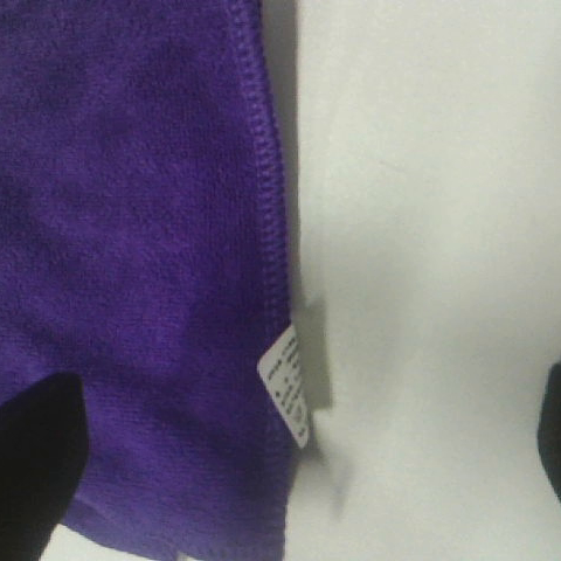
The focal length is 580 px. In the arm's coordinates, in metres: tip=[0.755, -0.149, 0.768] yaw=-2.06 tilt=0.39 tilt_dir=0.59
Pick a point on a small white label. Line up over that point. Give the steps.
Small white label: pixel (290, 396)
Going straight down, the gripper lands at: (327, 393)
Offset right in the image ≈ -0.006 m
Offset up in the image ≈ 0.001 m
Image right, in the arm's axes = (cos(yaw), sin(yaw)) = (cos(-2.06), sin(-2.06)) = (-0.470, -0.883)
Image up, in the arm's axes = (-sin(yaw), cos(yaw)) = (0.883, -0.470)
Move = offset right · image right + offset up · image up = -0.006 · (-0.470, -0.883) + 0.001 · (0.883, -0.470) = (0.004, 0.005) m
New position = tip + move = (0.755, -0.149) + (0.004, 0.005) = (0.759, -0.144) m
Distance to move = √(0.004² + 0.005²) = 0.006 m
Lined up before the move (within 0.02 m)? 0.006 < 0.02, so yes
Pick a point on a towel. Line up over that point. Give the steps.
Towel: pixel (101, 268)
Going straight down, the gripper lands at: (327, 393)
Offset right in the image ≈ -0.057 m
Offset up in the image ≈ 0.025 m
Image right, in the arm's axes = (cos(yaw), sin(yaw)) = (cos(-2.06), sin(-2.06)) = (-0.470, -0.883)
Image up, in the arm's axes = (-sin(yaw), cos(yaw)) = (0.883, -0.470)
Move = offset right · image right + offset up · image up = -0.057 · (-0.470, -0.883) + 0.025 · (0.883, -0.470) = (0.049, 0.039) m
New position = tip + move = (0.755, -0.149) + (0.049, 0.039) = (0.804, -0.110) m
Distance to move = √(0.049² + 0.039²) = 0.063 m
Lined up before the move (within 0.02 m)? 0.063 ≥ 0.02, so no
